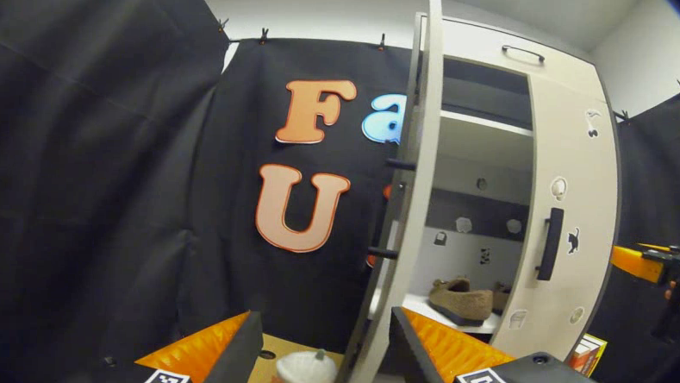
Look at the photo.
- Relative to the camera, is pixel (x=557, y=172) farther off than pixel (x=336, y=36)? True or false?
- false
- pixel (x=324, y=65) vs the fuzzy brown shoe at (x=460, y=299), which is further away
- Pixel (x=324, y=65) is the more distant one.
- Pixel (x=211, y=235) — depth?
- It's 38.0 inches away.
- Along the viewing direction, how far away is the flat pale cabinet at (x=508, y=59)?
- The depth is 19.7 inches.
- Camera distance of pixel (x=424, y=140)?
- About 10.2 inches.
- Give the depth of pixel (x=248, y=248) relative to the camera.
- 39.6 inches from the camera.
